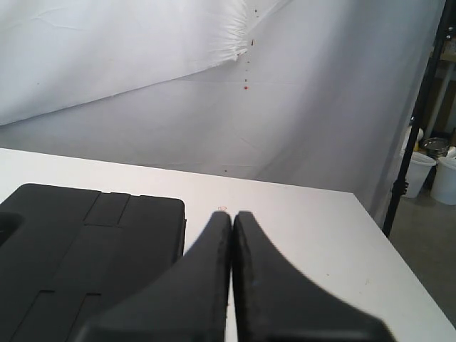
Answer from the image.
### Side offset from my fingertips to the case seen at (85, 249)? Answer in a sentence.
The left/right displacement of the case seen at (85, 249) relative to the tool tip is 0.146 m left.

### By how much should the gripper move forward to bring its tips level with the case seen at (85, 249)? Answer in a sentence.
Only counting the approach direction, the case seen at (85, 249) is forward of the fingertip plane by 0.211 m.

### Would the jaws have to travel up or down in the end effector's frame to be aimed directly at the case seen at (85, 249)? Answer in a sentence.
For pointing at the case seen at (85, 249), the required vertical shift in the tool frame is down.

